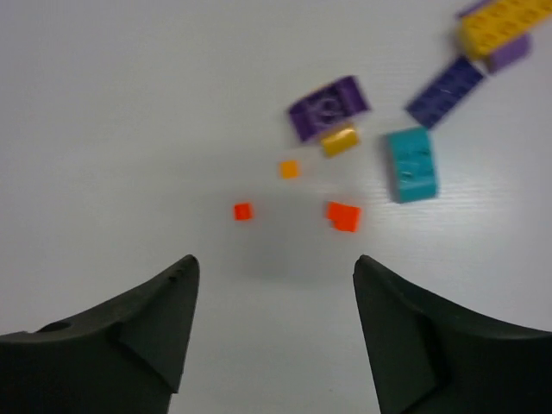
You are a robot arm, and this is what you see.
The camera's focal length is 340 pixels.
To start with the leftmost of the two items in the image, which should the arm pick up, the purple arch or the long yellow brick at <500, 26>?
the purple arch
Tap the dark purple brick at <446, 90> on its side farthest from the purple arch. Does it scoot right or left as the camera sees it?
left
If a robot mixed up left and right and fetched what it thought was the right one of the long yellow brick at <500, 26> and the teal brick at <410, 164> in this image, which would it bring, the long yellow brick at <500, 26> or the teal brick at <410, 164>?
the teal brick
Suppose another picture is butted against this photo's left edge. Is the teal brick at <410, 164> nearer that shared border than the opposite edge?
no
